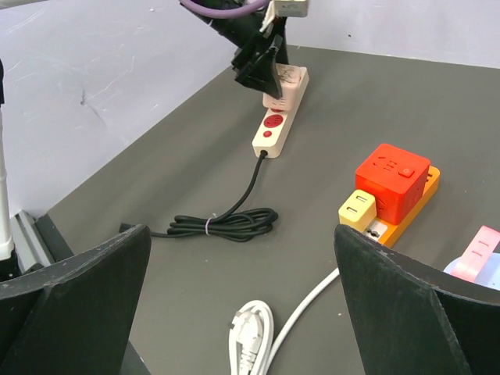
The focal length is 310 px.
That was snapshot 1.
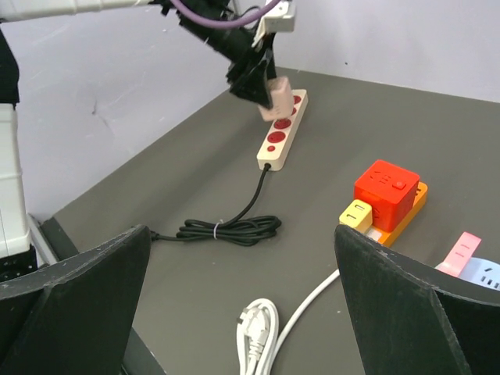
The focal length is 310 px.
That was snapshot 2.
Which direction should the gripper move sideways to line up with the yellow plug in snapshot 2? right
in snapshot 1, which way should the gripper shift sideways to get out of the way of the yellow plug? left
